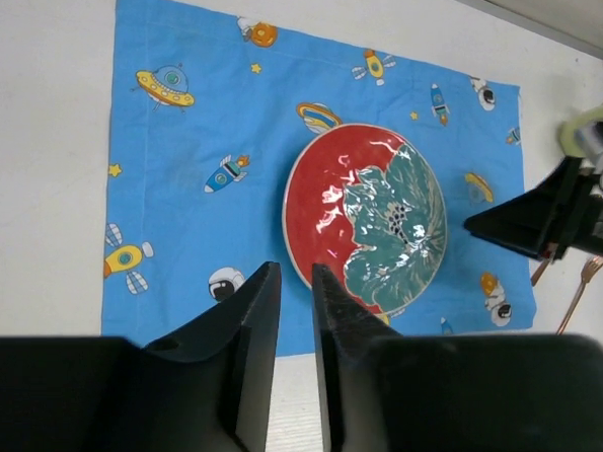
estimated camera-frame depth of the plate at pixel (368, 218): 454 millimeters.
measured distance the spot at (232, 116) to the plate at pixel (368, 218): 186 millimeters.
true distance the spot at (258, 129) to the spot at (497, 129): 363 millimeters.
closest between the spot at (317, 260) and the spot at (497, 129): The spot at (317, 260).
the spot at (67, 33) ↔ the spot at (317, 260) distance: 314 millimeters.
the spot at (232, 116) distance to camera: 409 millimeters.
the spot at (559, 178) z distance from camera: 373 millimeters.
